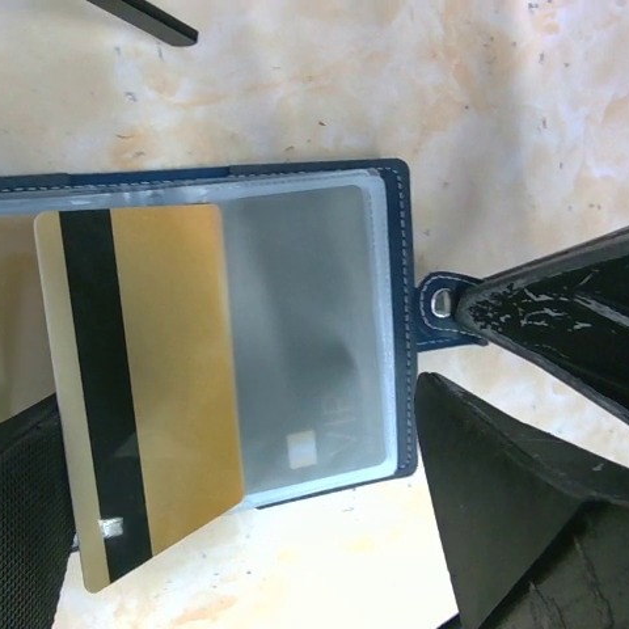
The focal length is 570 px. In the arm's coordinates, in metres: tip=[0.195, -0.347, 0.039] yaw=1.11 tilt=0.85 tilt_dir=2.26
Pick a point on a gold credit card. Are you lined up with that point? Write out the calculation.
Gold credit card: pixel (131, 258)
Where the gripper would land if lowered straight down: (227, 372)
Gap right in the picture ≈ -0.034 m
Gap up in the picture ≈ 0.035 m
Picture right, in the arm's axes = (cos(yaw), sin(yaw)) = (cos(1.11), sin(1.11)) = (0.445, 0.896)
Picture up, in the arm's axes = (-sin(yaw), cos(yaw)) = (-0.896, 0.445)
Move = gap right × picture right + gap up × picture up = -0.034 × (0.445, 0.896) + 0.035 × (-0.896, 0.445) = (-0.046, -0.015) m
New position = tip + move = (0.195, -0.347) + (-0.046, -0.015) = (0.149, -0.362) m
Distance to move = √((-0.046)² + (-0.015)²) = 0.048 m
Lined up (within 0.02 m)? 0.048 ≥ 0.02, so no
